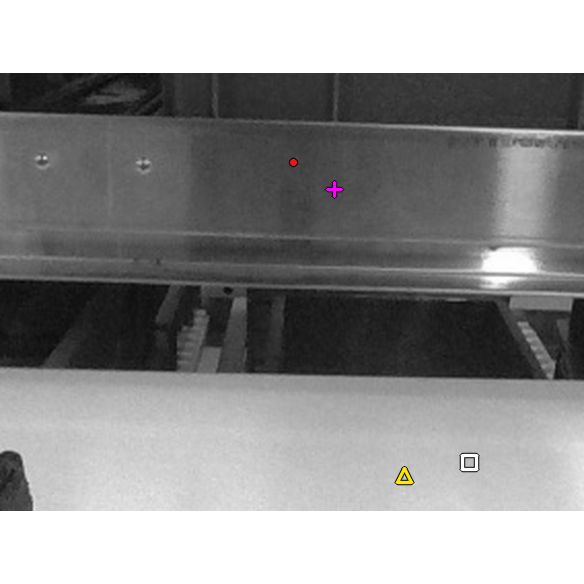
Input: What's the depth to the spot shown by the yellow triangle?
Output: 47.2 centimetres
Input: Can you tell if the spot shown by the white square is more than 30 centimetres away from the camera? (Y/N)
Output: Y
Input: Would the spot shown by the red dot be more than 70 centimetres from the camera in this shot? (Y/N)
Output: N
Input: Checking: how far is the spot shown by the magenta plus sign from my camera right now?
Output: 46.2 centimetres
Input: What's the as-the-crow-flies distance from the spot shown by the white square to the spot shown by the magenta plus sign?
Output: 17.9 centimetres
